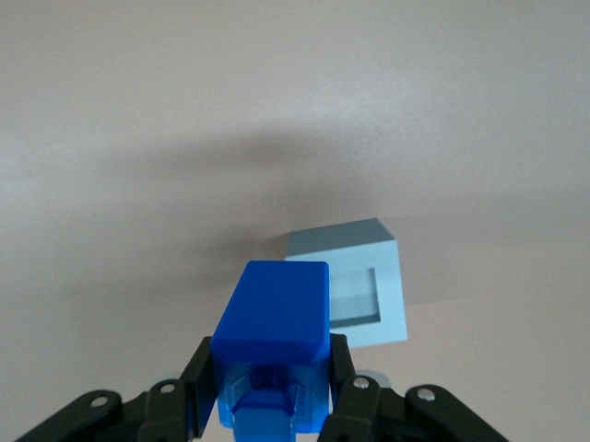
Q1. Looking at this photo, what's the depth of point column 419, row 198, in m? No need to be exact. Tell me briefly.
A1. Seen from the camera, point column 419, row 198 lies at a depth of 0.35 metres.

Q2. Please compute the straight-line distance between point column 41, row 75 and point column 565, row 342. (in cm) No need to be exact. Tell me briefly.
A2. The distance of point column 41, row 75 from point column 565, row 342 is about 61 centimetres.

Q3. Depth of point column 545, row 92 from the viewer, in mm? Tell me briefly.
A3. The camera is separated from point column 545, row 92 by 330 millimetres.

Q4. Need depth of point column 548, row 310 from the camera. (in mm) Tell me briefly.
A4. Measured from the camera, point column 548, row 310 is 378 millimetres away.

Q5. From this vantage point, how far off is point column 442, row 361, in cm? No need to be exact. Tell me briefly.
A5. Point column 442, row 361 is at a depth of 39 centimetres.

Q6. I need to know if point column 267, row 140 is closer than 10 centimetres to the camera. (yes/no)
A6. no

